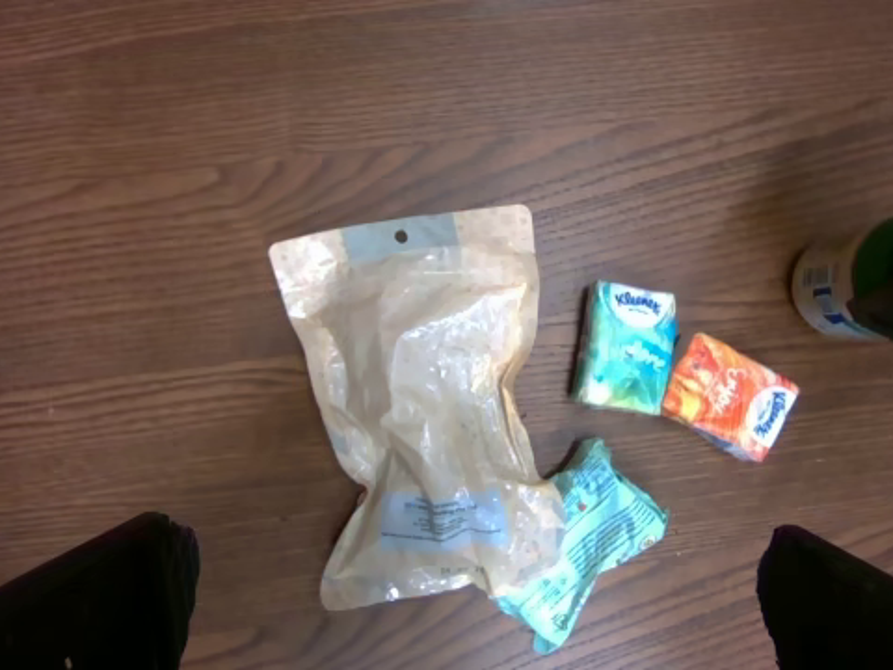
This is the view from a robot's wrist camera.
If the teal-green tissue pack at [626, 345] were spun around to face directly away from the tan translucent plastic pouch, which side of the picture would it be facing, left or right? Right.
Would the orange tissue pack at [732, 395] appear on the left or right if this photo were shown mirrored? Left.
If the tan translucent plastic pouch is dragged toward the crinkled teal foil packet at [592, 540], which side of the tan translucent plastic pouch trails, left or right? Left.
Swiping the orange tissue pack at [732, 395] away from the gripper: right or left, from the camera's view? Right.
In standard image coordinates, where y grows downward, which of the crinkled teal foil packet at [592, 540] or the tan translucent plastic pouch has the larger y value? The crinkled teal foil packet.
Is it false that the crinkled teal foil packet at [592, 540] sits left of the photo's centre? Yes.
